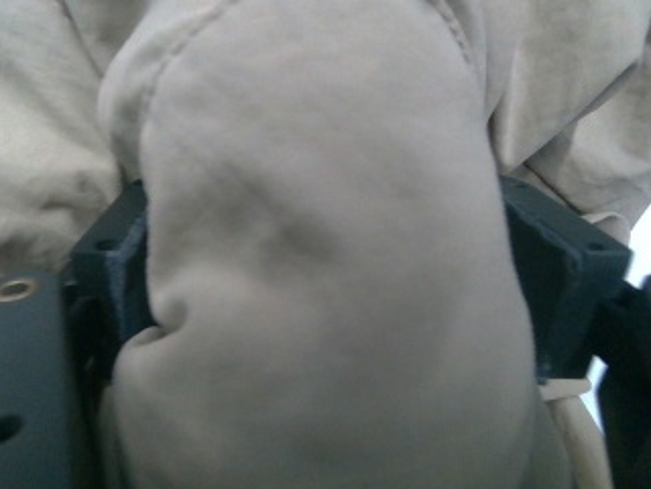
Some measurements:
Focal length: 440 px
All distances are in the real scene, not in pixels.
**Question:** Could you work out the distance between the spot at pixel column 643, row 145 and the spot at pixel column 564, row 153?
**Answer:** Around 2.5 centimeters.

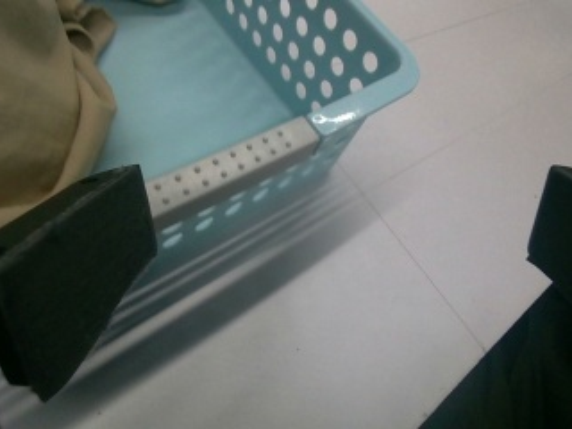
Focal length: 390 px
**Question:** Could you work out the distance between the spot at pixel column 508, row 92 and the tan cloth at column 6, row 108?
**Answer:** Around 33.1 centimeters.

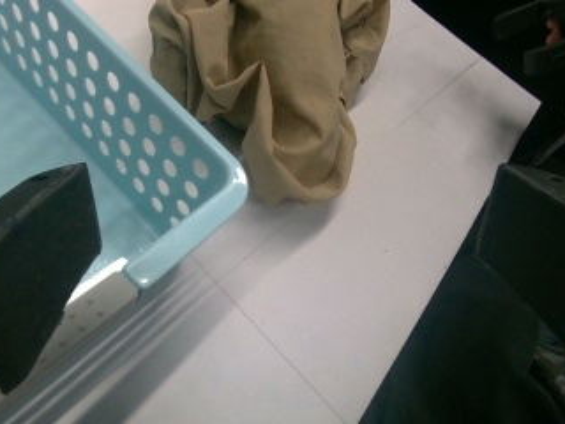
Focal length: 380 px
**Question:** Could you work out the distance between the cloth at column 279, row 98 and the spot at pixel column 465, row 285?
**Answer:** Around 19.9 centimeters.

